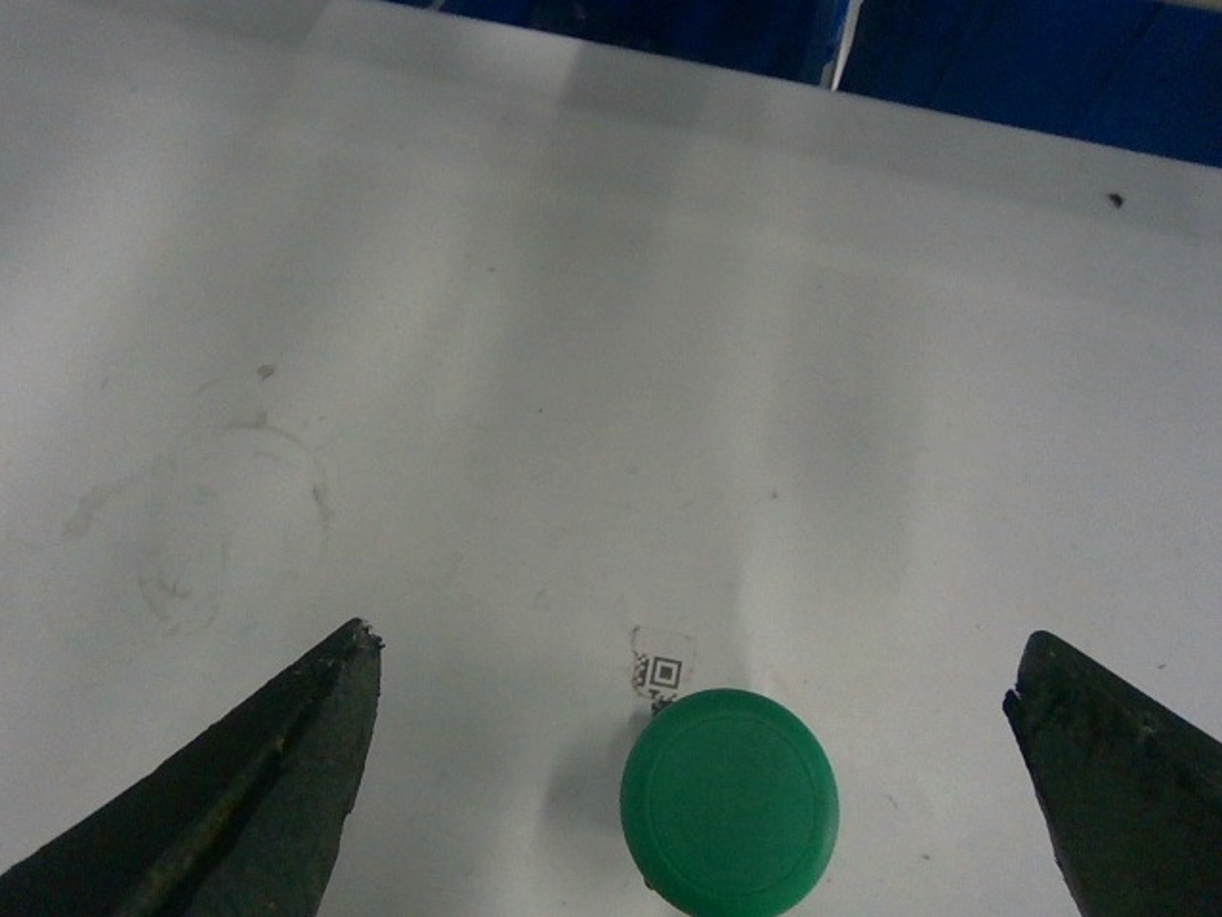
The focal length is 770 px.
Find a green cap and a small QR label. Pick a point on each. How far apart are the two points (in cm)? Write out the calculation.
Green cap: pixel (730, 799), depth ≈ 13.0 cm
Small QR label: pixel (663, 669), depth ≈ 21.1 cm
Gap in the image plane ≈ 0.8 cm
Depth gap = 21.1 − 13.0 = 8.1 cm
Straight-line distance = √(gap in the image plane² + depth gap²) = √(0.8² + 8.1²) = 8.1 cm
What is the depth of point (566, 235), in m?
0.264
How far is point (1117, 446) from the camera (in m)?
0.239
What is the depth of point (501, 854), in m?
0.194
